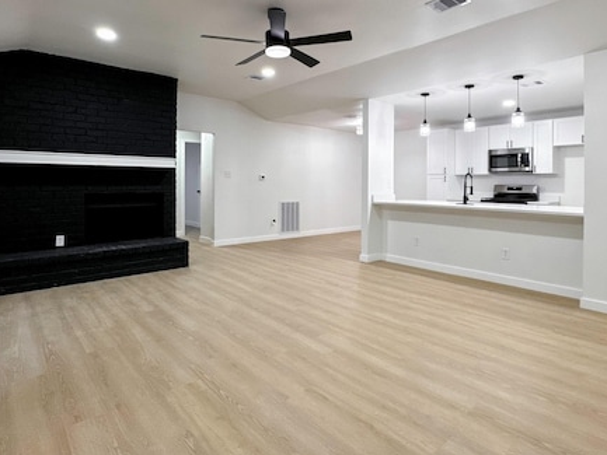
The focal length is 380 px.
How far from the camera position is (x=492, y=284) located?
454 centimetres

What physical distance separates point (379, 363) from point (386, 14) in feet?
9.01

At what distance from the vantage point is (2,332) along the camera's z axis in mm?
3290

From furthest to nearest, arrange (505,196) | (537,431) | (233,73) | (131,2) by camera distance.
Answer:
(505,196), (233,73), (131,2), (537,431)

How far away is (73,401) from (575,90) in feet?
21.3

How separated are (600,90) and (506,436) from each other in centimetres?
328

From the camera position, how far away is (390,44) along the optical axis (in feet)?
12.0

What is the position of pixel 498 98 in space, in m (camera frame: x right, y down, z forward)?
(3.07, -2.04, 5.62)

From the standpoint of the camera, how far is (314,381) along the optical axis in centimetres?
243

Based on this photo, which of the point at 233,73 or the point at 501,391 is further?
the point at 233,73

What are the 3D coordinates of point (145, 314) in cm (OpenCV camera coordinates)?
(-145, 78, 365)

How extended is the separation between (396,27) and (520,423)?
10.2 feet

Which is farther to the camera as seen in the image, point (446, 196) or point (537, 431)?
point (446, 196)

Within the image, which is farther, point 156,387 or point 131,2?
point 131,2

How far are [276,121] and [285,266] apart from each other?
353cm

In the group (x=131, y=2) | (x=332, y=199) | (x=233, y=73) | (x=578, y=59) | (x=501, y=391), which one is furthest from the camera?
(x=332, y=199)

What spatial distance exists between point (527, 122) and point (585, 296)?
13.5 feet

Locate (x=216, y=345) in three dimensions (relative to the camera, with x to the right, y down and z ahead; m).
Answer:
(-0.64, 0.86, 2.97)

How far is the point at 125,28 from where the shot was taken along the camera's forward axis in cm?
357

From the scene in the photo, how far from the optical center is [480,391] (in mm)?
2281

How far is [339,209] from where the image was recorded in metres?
9.31

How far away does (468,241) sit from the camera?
16.0ft

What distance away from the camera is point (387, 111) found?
583 cm
